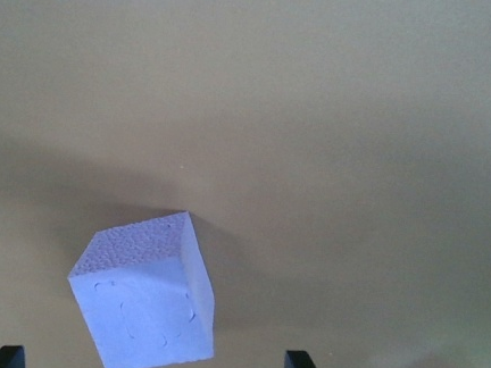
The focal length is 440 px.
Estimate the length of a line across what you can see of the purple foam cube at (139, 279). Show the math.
Physical span ≈ 8.0 cm
Opposite edges: (127, 225), (159, 366)
Apparent span = √((159 − 127)² + (366 − 225)²) = 145 px
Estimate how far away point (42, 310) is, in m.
0.31
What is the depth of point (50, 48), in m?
0.22
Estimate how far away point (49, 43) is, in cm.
22.0
